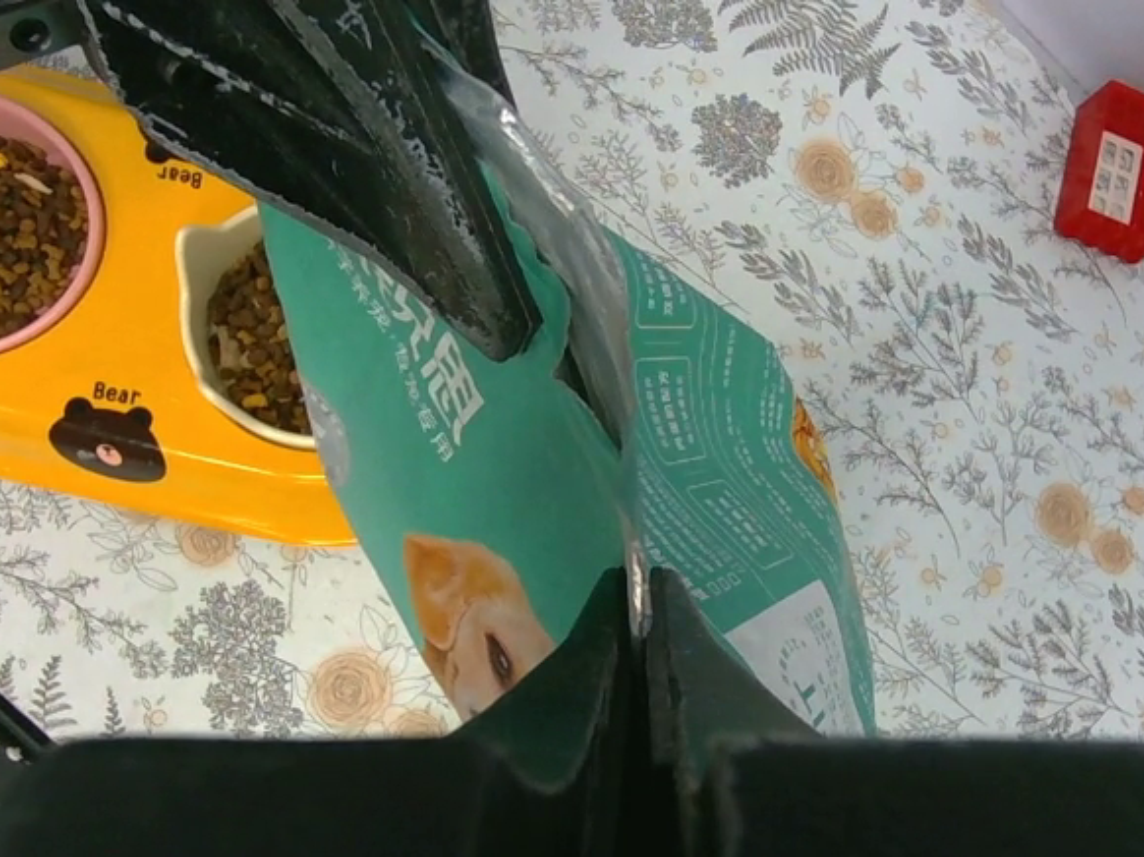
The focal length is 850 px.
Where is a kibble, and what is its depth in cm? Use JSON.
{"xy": [242, 313], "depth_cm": 40.6}
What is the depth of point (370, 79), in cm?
11.7
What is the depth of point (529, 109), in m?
0.498
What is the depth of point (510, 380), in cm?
15.4
